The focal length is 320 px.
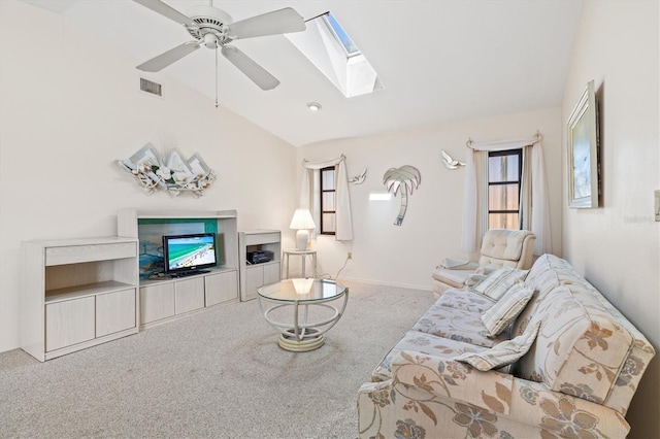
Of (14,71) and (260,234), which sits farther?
(260,234)

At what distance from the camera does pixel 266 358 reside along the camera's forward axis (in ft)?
8.38

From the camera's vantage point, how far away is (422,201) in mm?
4723

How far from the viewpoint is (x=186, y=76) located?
3.95m

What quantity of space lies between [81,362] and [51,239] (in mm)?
1230

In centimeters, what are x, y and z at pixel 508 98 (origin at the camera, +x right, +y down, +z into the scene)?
(208, -141, 377)

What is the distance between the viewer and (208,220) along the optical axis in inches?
174

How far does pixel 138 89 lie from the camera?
365cm

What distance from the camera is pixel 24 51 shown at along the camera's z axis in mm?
2852

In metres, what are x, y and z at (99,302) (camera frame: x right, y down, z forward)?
(-2.06, 0.74, 2.89)

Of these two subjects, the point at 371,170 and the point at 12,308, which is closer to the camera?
the point at 12,308

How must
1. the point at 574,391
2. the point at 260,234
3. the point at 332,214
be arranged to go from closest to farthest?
the point at 574,391 → the point at 260,234 → the point at 332,214

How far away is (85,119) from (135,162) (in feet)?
1.94

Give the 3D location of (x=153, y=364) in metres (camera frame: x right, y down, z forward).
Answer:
(-1.36, 1.11, 2.48)

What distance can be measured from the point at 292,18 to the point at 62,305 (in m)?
2.85

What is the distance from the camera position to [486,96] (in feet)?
12.4

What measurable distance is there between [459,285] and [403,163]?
6.92 ft

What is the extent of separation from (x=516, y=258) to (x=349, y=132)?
296 cm

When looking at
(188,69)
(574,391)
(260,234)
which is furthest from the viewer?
(260,234)

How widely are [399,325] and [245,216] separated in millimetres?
2841

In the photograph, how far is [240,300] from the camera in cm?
423

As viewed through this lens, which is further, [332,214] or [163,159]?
[332,214]

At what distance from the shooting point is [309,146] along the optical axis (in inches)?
228
